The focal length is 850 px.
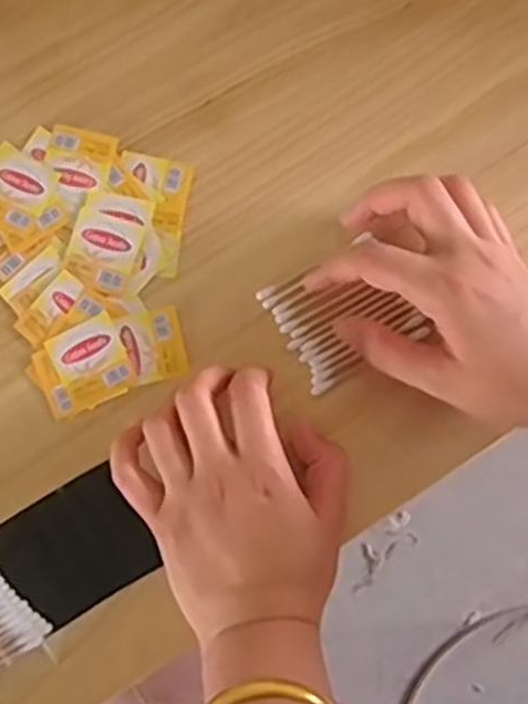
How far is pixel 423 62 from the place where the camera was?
0.490m

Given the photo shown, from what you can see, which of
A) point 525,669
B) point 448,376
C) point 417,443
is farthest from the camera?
point 525,669

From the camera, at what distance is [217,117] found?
0.487m

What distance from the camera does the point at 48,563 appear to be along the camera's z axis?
0.453 meters

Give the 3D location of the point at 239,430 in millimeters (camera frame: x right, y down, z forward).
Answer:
(-12, 38, 416)

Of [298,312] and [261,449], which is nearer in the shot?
[261,449]

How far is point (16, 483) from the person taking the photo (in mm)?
459

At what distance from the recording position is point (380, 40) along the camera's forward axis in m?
0.493

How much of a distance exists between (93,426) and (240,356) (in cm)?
8.9

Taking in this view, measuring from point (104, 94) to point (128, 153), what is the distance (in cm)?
4.1

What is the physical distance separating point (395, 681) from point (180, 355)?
0.605 m

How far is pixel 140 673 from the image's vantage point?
0.455m

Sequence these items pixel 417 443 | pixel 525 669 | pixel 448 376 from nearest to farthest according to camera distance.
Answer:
pixel 448 376
pixel 417 443
pixel 525 669

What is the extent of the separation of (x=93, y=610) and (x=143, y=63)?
1.021 feet

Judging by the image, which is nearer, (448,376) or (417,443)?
(448,376)

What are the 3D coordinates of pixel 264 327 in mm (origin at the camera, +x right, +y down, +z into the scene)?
(0, -14, 467)

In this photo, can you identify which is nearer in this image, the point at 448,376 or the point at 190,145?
the point at 448,376

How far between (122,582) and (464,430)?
19.8cm

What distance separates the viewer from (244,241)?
1.561 ft

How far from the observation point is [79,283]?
46.9cm

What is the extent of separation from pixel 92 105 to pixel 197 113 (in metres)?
0.062

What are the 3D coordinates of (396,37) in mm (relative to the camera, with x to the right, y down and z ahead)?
(77, -183, 493)

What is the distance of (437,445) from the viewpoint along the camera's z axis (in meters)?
0.459
